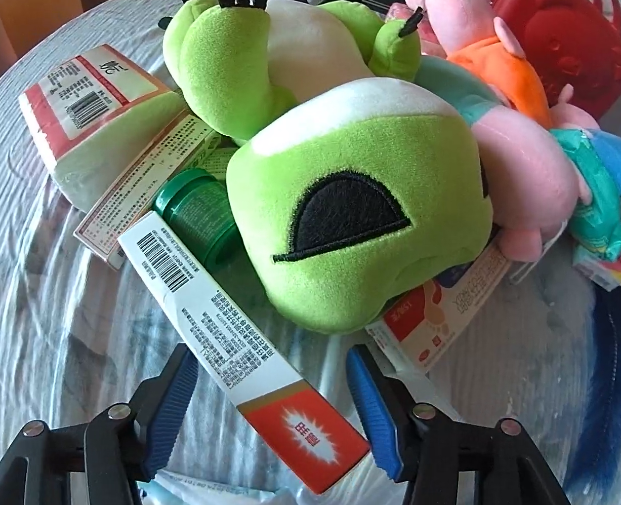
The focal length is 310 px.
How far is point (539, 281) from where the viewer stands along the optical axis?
22.4cm

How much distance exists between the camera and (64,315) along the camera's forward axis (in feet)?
0.446

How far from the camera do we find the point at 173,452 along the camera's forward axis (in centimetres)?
12.6

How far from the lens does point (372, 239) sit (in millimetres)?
100

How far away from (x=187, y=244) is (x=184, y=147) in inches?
2.32

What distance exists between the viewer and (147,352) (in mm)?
143

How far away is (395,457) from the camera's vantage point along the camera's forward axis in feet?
0.211

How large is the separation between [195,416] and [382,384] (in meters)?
0.104

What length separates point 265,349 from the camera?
0.334 ft

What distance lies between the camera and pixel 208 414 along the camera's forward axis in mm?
138

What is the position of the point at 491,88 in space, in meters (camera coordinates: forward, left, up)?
(0.185, -0.142, 0.125)

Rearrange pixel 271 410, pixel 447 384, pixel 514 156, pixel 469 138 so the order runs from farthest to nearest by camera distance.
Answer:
pixel 447 384 → pixel 514 156 → pixel 469 138 → pixel 271 410

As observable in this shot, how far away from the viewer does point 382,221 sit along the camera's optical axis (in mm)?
98

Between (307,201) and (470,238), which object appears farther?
(470,238)

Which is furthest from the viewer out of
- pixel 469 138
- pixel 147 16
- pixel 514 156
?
pixel 147 16

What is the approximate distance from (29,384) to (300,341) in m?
0.168

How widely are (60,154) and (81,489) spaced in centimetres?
18.9

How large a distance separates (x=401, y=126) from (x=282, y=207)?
4.9 cm

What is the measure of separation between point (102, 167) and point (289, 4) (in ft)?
0.471

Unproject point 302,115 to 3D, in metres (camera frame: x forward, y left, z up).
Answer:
(0.105, 0.002, 0.049)

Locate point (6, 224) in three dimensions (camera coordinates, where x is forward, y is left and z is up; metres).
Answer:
(0.146, 0.220, 0.025)

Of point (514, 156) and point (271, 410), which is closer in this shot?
point (271, 410)

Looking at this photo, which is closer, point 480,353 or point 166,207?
point 166,207
